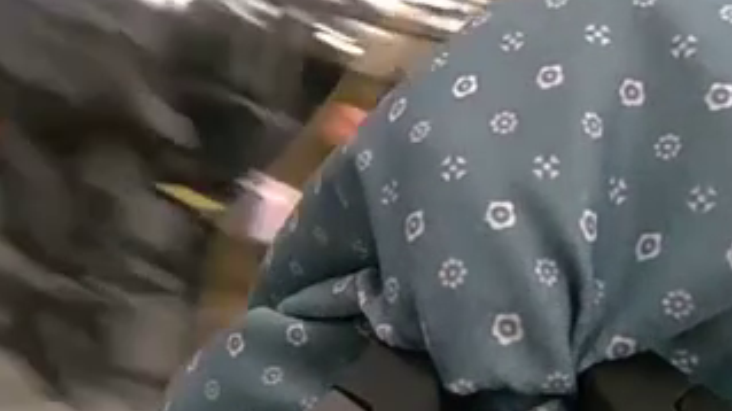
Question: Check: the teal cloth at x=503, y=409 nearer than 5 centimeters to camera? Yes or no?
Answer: no

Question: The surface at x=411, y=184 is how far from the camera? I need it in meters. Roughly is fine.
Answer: 0.09 meters

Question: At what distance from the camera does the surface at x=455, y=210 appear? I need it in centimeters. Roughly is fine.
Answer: 8 centimeters

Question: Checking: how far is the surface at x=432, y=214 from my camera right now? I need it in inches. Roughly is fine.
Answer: 3 inches

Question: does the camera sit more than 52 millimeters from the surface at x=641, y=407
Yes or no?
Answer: yes

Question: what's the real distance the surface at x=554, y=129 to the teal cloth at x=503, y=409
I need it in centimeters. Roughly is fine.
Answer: 3 centimeters

